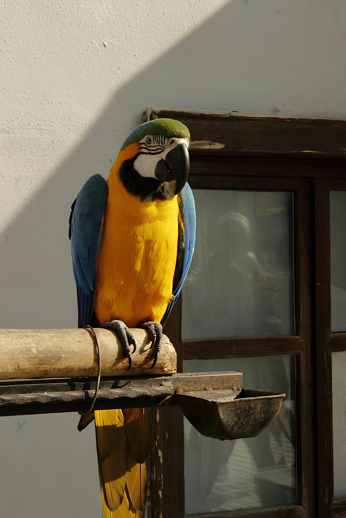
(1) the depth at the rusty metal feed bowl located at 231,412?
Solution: Roughly 39.5 in from the viewpoint.
